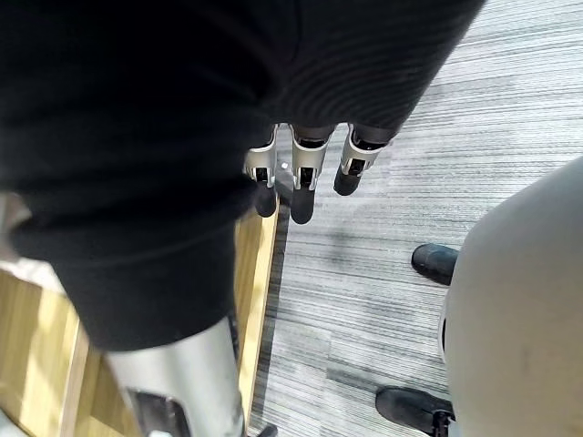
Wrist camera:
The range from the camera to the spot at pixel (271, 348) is 25.7 in.
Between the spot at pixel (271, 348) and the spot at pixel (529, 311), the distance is 23.4 in.
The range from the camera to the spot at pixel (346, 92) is 2.5 in.
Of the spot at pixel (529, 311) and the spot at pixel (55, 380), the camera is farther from the spot at pixel (55, 380).
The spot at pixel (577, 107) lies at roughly 18.1 in from the camera.
